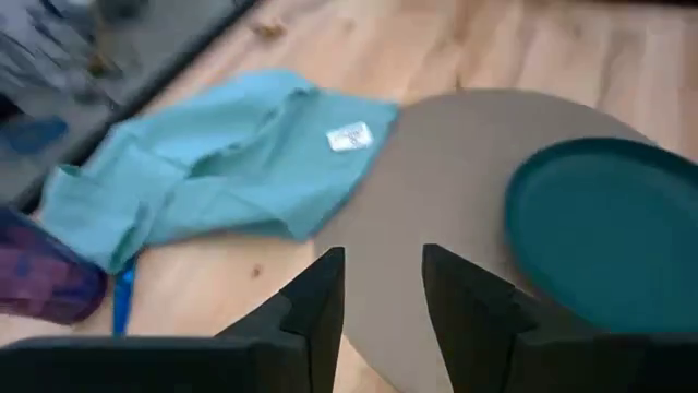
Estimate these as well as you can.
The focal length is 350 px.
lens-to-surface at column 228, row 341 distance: 3.4 cm
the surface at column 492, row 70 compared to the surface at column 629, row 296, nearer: The surface at column 629, row 296
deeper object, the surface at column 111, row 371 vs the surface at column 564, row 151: The surface at column 564, row 151
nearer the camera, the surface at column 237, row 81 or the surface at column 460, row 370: The surface at column 460, row 370
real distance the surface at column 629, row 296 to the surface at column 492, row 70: 33.5 cm
